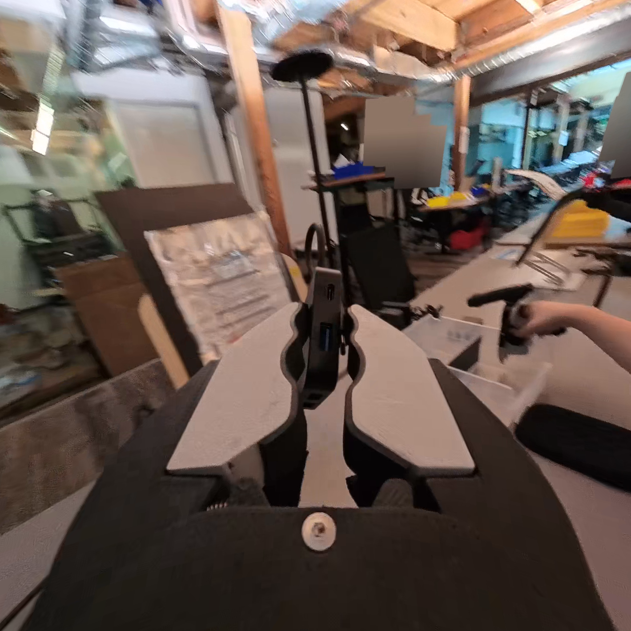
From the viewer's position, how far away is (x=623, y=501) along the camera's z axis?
0.38m

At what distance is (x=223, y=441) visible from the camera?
0.225 ft

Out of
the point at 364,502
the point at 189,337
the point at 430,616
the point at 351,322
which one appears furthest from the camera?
the point at 189,337

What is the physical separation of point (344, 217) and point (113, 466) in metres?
3.25

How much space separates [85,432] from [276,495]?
2098 millimetres

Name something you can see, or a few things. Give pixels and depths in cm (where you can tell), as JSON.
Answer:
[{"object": "plastic-wrapped sheet", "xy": [213, 277], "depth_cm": 57.6}, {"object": "black cable", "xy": [309, 249]}, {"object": "grey table", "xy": [602, 545], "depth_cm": 33.9}, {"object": "black switch", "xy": [322, 341], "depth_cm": 12.2}]

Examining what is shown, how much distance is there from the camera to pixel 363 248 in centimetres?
131.3

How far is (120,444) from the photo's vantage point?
1760mm

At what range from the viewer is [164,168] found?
3.71 meters

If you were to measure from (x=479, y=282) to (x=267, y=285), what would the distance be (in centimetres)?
110.5

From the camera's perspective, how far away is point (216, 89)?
4.01 metres

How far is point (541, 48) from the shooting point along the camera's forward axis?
14.368ft

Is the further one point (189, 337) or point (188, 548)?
point (189, 337)

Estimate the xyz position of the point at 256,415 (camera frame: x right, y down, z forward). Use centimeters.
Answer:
(-1.5, 2.6, 7.5)

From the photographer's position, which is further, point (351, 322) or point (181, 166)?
point (181, 166)

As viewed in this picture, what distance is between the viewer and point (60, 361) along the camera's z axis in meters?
2.65

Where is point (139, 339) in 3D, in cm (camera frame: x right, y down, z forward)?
(-153.3, 22.1, 263.4)

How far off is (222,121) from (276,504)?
5.28m
